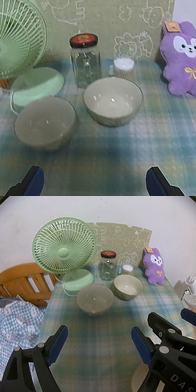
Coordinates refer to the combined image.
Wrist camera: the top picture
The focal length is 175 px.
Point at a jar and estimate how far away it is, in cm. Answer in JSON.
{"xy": [85, 62], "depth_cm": 40.9}
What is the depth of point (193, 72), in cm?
40.4
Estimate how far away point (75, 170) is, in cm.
33.7
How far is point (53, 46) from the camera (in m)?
0.529
